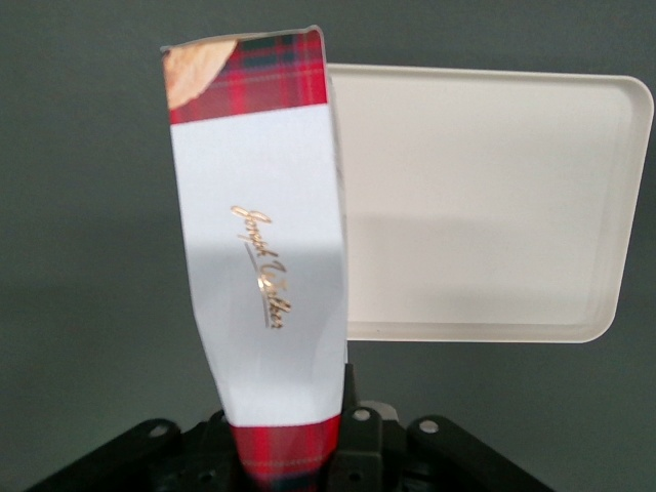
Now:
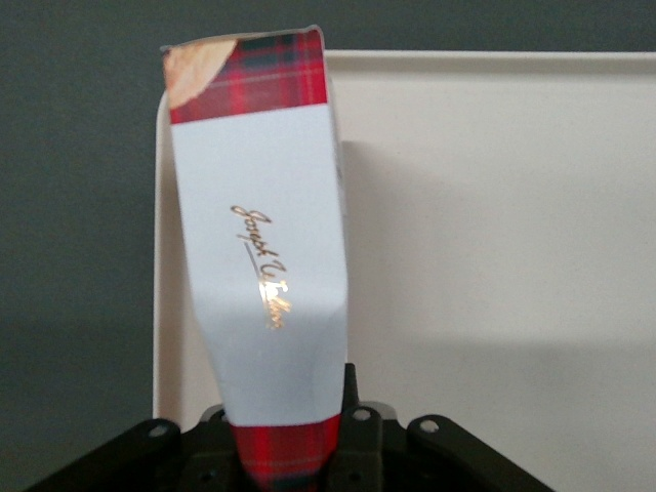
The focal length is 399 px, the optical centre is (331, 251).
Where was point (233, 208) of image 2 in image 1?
moved
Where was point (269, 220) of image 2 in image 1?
moved
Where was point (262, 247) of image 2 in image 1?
moved
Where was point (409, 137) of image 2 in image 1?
[379, 113]
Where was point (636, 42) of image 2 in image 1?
[492, 65]
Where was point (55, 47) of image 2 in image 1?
hidden
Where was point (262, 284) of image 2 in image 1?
moved
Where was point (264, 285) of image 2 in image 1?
moved
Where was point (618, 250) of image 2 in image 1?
[479, 171]
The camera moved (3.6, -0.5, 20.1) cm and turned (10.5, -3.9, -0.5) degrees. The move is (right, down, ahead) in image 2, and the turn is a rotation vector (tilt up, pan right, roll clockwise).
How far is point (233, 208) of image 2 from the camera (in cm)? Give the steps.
Match in image 1: it moved, so can't triangulate
Depth ≈ 9.3 cm
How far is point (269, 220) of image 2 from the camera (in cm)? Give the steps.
Match in image 1: it moved, so can't triangulate
Depth ≈ 9.2 cm
